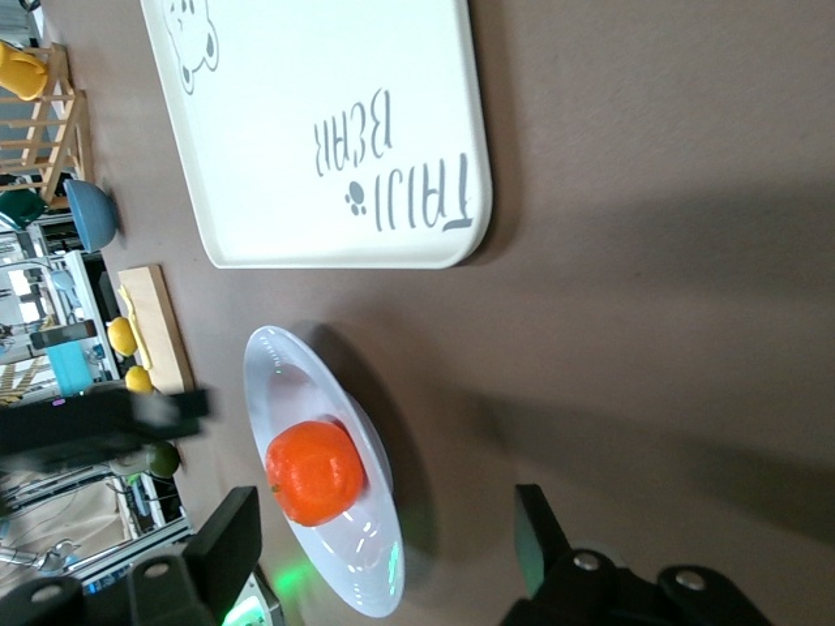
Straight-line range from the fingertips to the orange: 19.2 cm.
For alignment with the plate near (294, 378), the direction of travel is left.
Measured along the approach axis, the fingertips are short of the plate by 22.6 cm.
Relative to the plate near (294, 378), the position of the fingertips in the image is lower.
